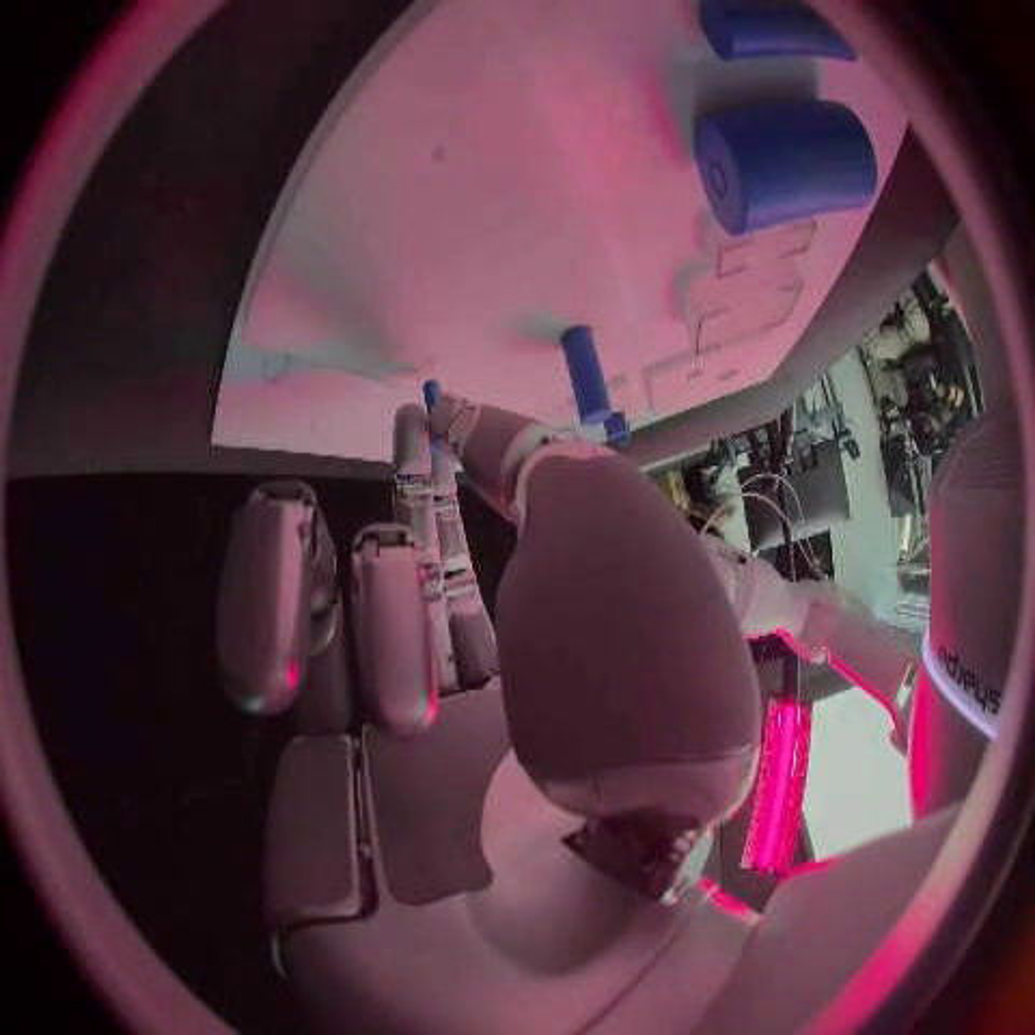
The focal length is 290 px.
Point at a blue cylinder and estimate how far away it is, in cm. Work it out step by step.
Location: (583, 365)
Edges: (574, 326), (598, 422)
Size in the image = sqrt((598 - 574)**2 + (422 - 326)**2) = 99 px
True size ~ 4.2 cm
Depth = focal length * true size / size in the image = 290 * 4.2 / 99 = 12.3 cm
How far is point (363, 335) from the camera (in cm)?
11.2
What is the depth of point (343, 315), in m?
0.098
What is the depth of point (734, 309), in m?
0.113
